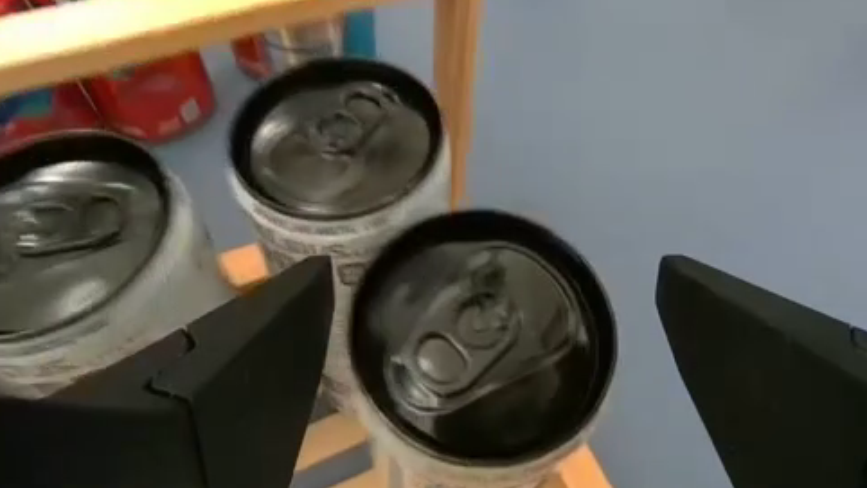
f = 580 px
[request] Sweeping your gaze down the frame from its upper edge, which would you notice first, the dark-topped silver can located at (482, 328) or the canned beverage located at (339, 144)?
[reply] the canned beverage
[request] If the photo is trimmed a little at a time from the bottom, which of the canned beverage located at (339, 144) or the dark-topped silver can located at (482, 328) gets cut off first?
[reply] the dark-topped silver can
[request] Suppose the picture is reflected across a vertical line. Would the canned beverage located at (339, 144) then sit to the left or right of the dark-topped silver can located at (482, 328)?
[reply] right
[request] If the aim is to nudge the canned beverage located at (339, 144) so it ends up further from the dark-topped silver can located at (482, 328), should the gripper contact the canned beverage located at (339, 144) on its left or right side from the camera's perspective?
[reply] right
